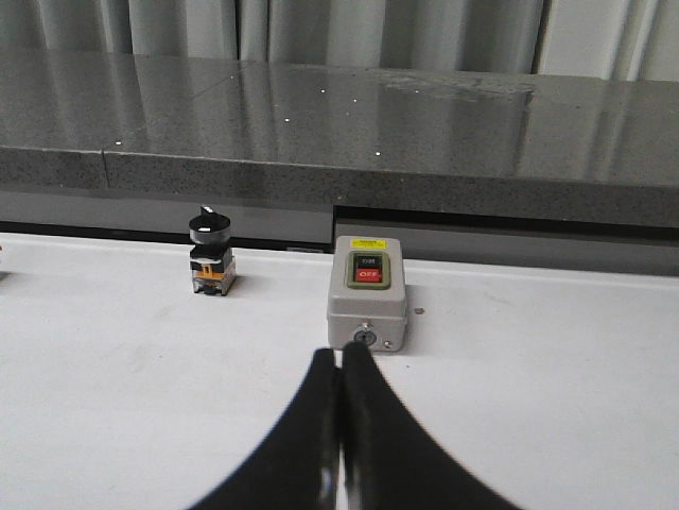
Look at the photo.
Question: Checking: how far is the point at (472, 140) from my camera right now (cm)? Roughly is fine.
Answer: Roughly 58 centimeters

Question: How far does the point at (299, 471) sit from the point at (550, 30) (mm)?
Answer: Roughly 1099 millimeters

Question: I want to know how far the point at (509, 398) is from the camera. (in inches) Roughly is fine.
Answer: Roughly 14 inches

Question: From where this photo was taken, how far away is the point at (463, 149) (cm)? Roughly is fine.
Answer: Roughly 55 centimeters

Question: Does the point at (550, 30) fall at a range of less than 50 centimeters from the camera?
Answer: Nope

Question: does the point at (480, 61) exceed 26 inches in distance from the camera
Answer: Yep

